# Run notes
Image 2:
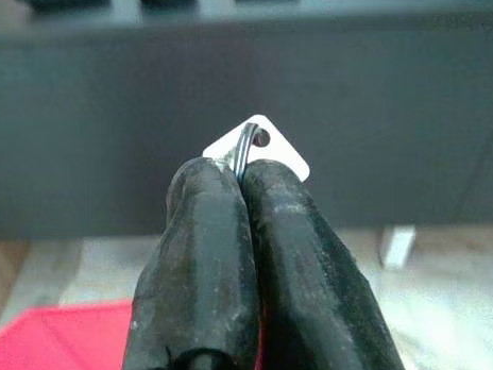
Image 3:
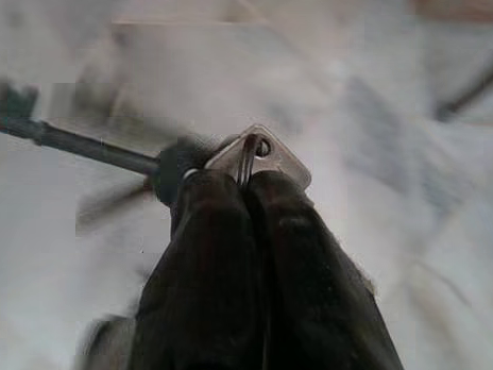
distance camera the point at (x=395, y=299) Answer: 677mm
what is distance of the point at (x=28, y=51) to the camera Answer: 604mm
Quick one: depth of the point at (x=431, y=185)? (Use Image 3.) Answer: 692mm
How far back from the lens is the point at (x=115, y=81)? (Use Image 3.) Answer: 618mm
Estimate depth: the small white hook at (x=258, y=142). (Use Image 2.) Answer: 107mm
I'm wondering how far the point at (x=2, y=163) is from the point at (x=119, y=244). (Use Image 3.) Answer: 204mm
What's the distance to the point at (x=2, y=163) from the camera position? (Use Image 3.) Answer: 588mm
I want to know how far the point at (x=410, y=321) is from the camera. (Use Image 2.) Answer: 801mm
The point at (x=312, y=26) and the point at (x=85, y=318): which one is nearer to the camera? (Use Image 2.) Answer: the point at (x=85, y=318)
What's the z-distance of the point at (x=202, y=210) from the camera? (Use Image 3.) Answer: 71mm
